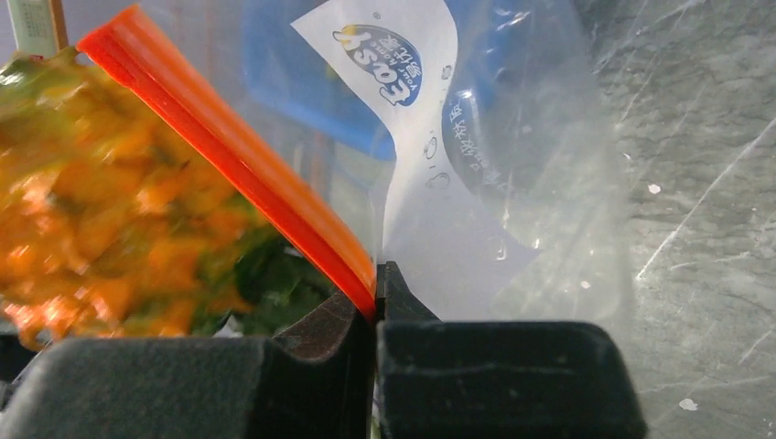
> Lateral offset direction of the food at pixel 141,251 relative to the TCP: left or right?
Left
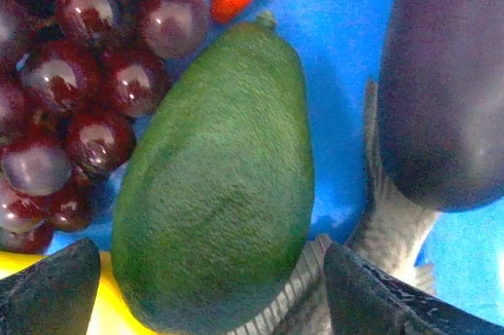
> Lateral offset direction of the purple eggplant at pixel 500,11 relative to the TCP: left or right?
Right
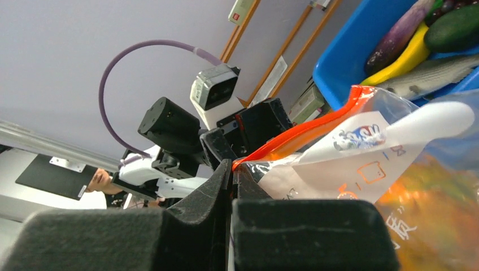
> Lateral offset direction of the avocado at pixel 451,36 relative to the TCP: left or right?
Right
